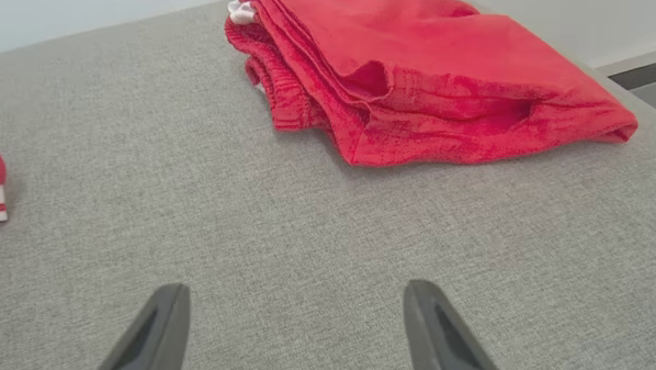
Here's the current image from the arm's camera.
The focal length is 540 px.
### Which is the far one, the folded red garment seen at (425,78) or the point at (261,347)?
The folded red garment seen at (425,78)

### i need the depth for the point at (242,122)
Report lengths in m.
0.305 meters

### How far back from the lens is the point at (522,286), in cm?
21.6 centimeters

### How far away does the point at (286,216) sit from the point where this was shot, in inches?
9.6 inches

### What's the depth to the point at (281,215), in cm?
24.5 centimeters

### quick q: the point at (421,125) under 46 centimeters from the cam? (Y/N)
Y

